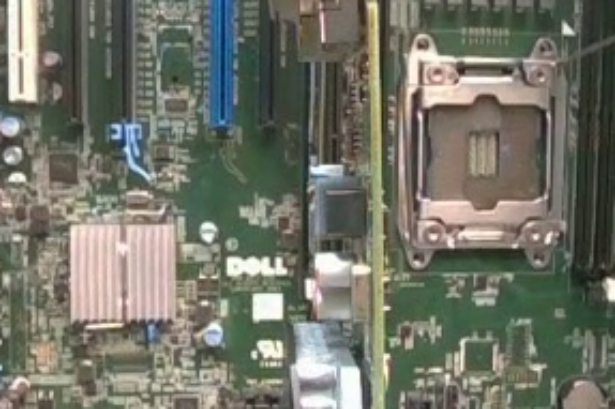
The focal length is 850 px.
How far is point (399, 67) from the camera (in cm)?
36.8
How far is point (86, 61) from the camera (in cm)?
35.5
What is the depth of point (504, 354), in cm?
38.7
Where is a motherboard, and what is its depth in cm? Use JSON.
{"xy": [172, 172], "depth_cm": 36.4}
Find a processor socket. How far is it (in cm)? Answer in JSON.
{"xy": [481, 120], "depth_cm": 37.3}
